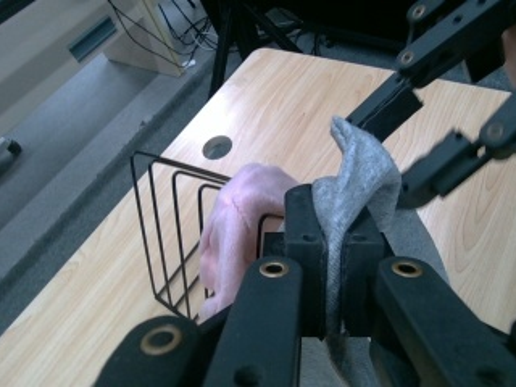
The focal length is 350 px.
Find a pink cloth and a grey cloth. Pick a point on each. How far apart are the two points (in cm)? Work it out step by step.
Pink cloth: pixel (252, 195), depth ≈ 24.2 cm
Grey cloth: pixel (365, 184), depth ≈ 9.3 cm
Gap across the image ≈ 4.4 cm
Depth gap = 24.2 - 9.3 = 14.9 cm
Straight-line distance = √(gap across the image² + depth gap²) = √(4.4² + 14.9²) = 15.5 cm
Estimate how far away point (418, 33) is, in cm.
16.3
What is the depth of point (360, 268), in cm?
7.8
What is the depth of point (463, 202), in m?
0.42
